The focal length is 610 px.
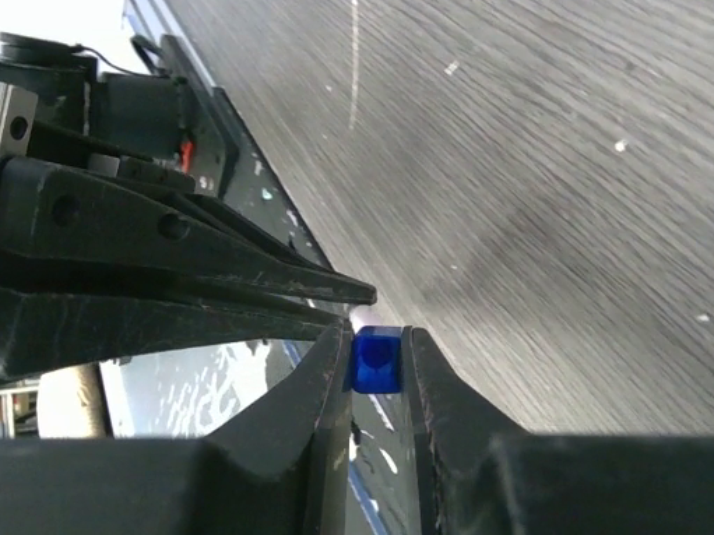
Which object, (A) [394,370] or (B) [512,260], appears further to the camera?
(B) [512,260]

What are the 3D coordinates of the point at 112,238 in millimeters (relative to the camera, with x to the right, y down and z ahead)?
(-65, -8, 163)

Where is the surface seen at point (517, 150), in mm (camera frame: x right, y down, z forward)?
(51, -37, 189)

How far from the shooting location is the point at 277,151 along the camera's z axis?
34.9 centimetres

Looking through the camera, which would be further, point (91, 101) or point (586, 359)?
point (91, 101)

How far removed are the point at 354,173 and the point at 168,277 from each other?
0.380ft

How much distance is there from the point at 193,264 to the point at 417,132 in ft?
0.336

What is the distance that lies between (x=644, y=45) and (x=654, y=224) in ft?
0.150

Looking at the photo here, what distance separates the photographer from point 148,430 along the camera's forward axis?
0.648 meters

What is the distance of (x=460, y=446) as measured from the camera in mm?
75

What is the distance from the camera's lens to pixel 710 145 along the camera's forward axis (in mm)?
137

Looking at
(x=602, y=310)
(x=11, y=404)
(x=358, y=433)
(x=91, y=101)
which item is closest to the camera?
(x=602, y=310)

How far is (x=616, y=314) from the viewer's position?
16.0 centimetres

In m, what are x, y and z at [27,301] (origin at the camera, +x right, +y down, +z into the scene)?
(-0.079, 0.008, 0.149)

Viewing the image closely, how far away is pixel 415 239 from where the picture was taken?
0.237 metres

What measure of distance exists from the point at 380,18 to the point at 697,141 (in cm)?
15.3

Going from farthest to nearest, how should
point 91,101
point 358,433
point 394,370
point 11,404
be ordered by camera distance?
point 11,404 > point 91,101 > point 358,433 > point 394,370

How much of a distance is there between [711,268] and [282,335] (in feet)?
0.431

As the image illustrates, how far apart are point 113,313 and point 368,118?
0.142 metres

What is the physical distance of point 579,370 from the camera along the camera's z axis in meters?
0.171

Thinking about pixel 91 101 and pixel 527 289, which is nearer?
pixel 527 289

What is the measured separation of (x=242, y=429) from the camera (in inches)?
3.28

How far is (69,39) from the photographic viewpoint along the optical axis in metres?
0.690
